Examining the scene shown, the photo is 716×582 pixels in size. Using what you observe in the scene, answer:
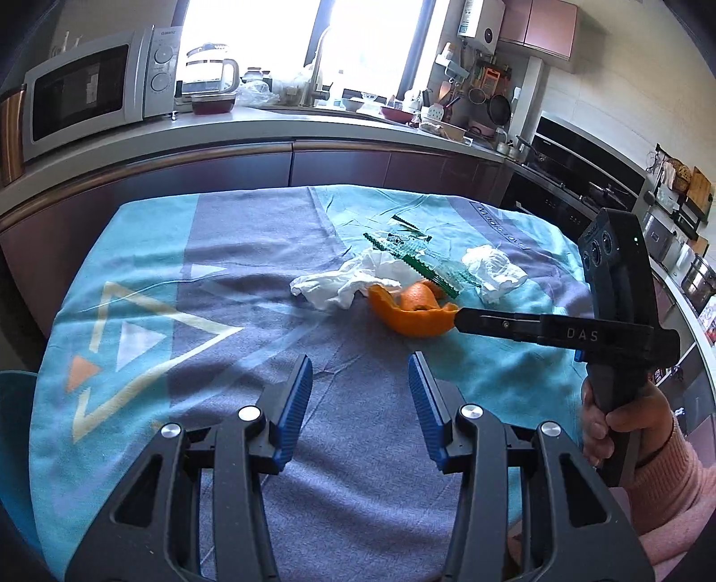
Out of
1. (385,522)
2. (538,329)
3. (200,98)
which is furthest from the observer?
(200,98)

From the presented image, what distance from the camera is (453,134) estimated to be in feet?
3.30

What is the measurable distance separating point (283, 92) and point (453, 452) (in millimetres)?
1130

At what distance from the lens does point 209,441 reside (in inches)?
2.62

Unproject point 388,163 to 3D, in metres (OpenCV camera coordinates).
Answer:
(0.087, -0.389, 0.782)

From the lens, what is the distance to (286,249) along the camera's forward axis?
0.27 m

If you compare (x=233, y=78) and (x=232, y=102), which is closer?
(x=232, y=102)

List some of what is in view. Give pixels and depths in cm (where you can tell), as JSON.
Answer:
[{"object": "microwave", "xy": [94, 94]}, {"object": "pink sleeve", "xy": [671, 489]}, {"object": "glass kettle", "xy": [210, 72]}, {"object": "orange peel", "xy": [411, 316], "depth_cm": 19.7}, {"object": "crumpled white tissue", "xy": [344, 284], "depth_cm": 20.6}, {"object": "kitchen counter", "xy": [277, 121], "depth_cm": 48.4}]

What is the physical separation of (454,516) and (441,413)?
0.316 feet

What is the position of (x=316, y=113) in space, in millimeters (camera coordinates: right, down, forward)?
(-172, -702, 924)

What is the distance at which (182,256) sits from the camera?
218 mm

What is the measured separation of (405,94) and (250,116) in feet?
4.35

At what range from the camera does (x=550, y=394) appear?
0.623 ft

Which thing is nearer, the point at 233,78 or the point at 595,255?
the point at 595,255

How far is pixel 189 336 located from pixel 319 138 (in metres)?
0.58

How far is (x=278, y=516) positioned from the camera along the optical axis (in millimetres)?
96

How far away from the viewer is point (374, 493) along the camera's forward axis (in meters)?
0.12

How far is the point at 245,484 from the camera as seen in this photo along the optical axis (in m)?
0.05
